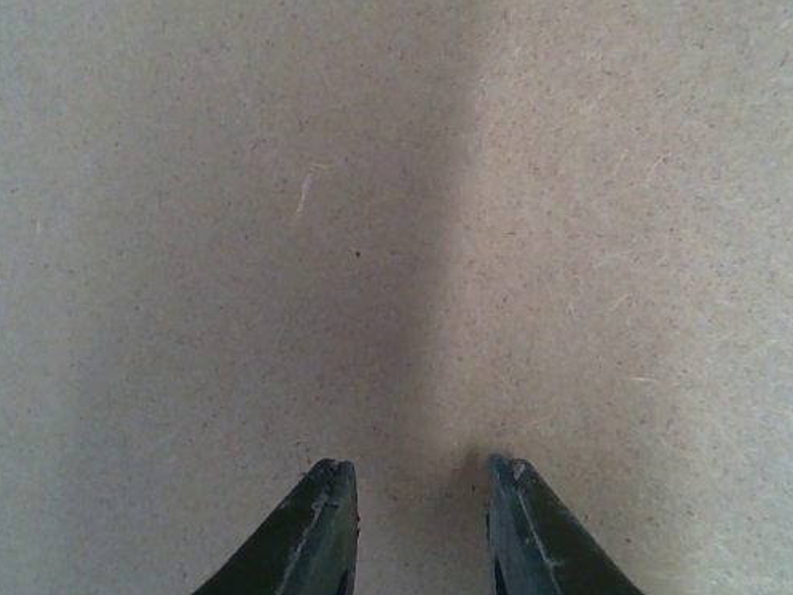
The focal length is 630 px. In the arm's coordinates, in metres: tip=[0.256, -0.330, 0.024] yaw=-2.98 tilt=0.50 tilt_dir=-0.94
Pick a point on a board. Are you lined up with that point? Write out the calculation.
Board: pixel (394, 136)
Going straight down, the gripper lands at: (440, 471)
Error right in the picture ≈ -0.009 m
Error up in the picture ≈ 0.057 m
Picture right, in the arm's axes = (cos(yaw), sin(yaw)) = (cos(-2.98), sin(-2.98)) = (-0.987, -0.161)
Picture up, in the arm's axes = (-sin(yaw), cos(yaw)) = (0.161, -0.987)
Move = error right × picture right + error up × picture up = -0.009 × (-0.987, -0.161) + 0.057 × (0.161, -0.987) = (0.018, -0.055) m
Target = tip + move = (0.256, -0.330) + (0.018, -0.055) = (0.274, -0.385) m
Distance to move = √(0.018² + (-0.055)²) = 0.058 m
Lined up (within 0.02 m)? 0.058 ≥ 0.02, so no
